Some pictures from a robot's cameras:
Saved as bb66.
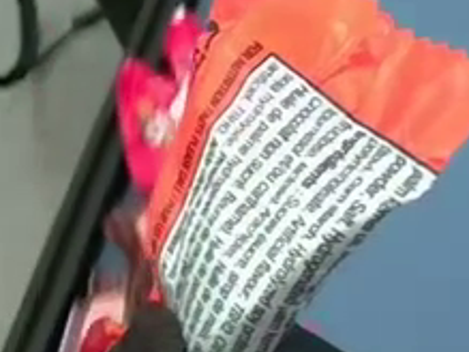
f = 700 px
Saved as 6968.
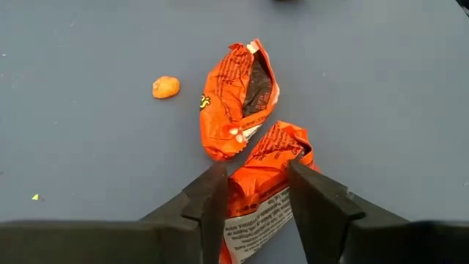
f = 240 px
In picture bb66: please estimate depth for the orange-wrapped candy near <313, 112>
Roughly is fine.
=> About 8 centimetres.
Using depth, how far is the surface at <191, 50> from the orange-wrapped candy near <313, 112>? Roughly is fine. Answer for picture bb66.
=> approx 24 centimetres
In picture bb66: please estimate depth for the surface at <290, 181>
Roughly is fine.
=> Its depth is about 8 centimetres.
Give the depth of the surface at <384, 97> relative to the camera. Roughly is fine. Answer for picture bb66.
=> The surface at <384, 97> sits about 8 centimetres away.
